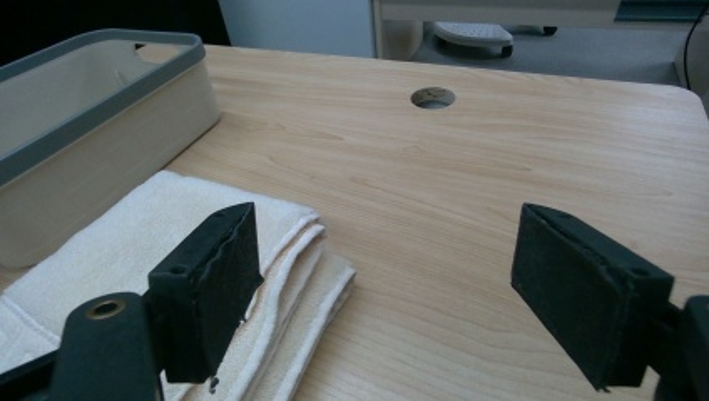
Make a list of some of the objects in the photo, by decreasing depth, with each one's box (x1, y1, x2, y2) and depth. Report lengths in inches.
1. office chair base: [433, 22, 513, 57]; 68.0 in
2. beige plastic basket: [0, 30, 219, 267]; 10.9 in
3. white folded towel: [0, 172, 354, 399]; 8.2 in

